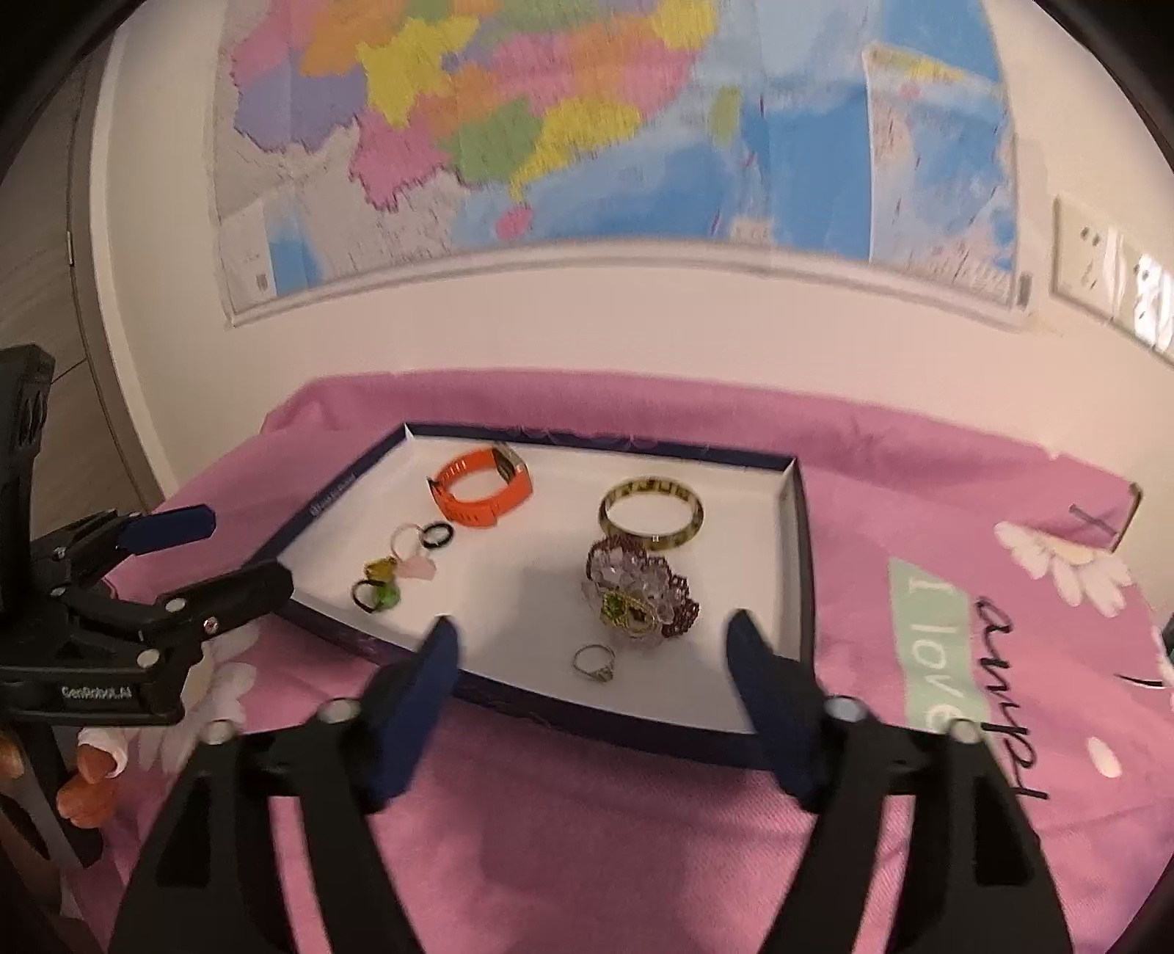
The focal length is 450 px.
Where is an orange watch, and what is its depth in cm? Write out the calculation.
Position in the image: (483, 511)
Opposite edges: (444, 515), (518, 457)
Apparent size = √((518 − 444)² + (515 − 457)²) = 94 px
Real size ≈ 6.1 cm
Depth = focal length × real size ÷ apparent size = 450 × 6.1 ÷ 94 = 29.2 cm
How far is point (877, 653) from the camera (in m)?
0.178
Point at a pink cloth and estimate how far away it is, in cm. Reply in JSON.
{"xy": [527, 839], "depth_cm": 13.1}
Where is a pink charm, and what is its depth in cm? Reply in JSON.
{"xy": [417, 568], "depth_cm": 24.6}
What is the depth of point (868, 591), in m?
0.209
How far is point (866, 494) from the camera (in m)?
0.263
